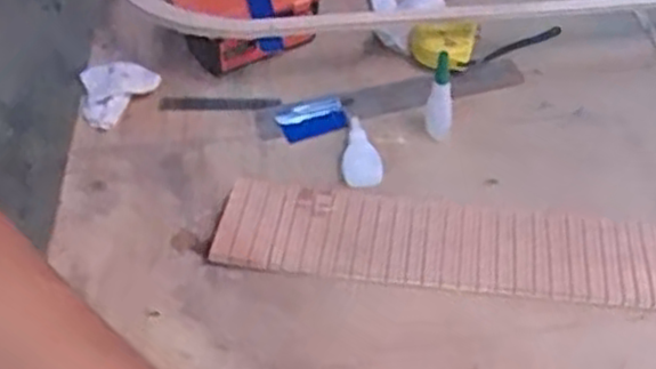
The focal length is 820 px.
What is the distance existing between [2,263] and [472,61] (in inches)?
21.73

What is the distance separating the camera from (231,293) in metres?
0.680

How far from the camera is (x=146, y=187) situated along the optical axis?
2.501 feet

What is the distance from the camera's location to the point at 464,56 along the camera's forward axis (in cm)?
83.9

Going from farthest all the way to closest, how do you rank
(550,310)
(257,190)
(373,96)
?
(373,96) > (257,190) > (550,310)

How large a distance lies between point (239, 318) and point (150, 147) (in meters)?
0.220

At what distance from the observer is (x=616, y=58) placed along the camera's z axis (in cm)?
86.8

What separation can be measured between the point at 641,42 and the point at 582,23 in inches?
2.83

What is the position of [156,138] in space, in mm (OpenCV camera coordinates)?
(-162, -45, 816)

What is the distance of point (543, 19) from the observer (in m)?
0.870

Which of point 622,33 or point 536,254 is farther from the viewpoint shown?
point 622,33

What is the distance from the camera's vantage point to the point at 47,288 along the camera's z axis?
41.9cm

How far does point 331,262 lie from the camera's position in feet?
2.256

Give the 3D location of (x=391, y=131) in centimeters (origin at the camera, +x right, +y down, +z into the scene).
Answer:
(6.4, -5.2, 80.9)

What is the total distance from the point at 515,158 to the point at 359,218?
178 millimetres

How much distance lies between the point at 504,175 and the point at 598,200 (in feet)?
0.298

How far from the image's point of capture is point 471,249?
26.86 inches

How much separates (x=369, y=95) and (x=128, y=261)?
29.4 cm

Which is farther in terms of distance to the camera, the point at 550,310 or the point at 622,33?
the point at 622,33

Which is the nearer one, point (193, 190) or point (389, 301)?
point (389, 301)

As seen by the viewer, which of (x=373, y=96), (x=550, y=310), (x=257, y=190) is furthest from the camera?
(x=373, y=96)

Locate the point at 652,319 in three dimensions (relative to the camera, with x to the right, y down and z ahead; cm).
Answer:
(25.8, 10.8, 64.1)

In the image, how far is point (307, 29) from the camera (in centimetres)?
82.9
